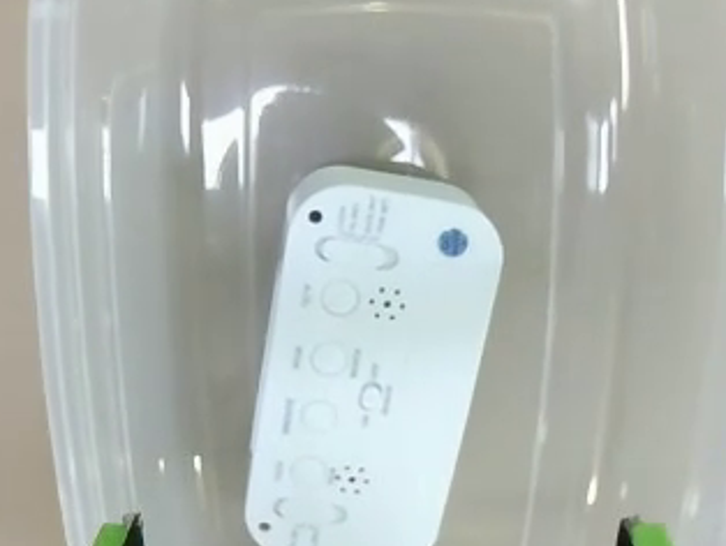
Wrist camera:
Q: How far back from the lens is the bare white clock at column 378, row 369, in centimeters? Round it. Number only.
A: 24
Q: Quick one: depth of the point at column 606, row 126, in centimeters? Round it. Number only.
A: 31
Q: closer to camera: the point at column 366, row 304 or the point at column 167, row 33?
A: point at column 366, row 304
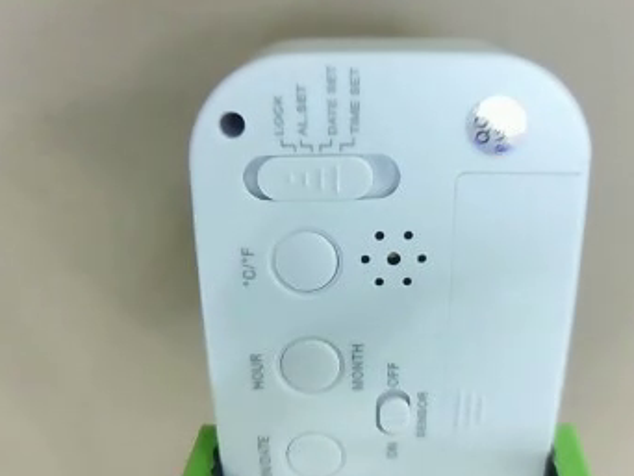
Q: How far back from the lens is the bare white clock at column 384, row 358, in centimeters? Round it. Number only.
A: 12
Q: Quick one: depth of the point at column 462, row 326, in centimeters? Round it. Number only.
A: 11
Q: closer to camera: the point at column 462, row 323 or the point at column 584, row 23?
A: point at column 462, row 323
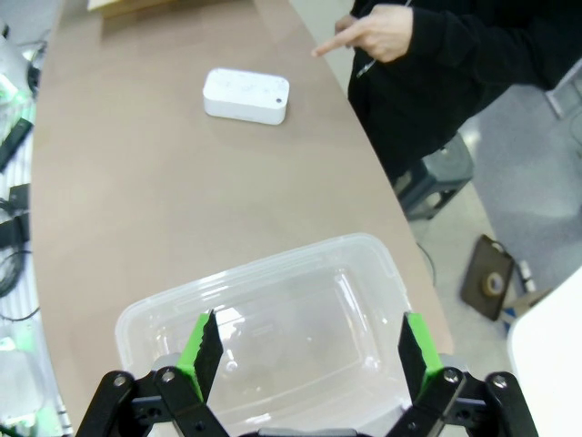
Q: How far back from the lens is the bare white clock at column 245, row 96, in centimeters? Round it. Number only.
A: 49
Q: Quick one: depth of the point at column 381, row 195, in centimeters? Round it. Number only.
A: 52
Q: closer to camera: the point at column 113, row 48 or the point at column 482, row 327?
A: point at column 113, row 48
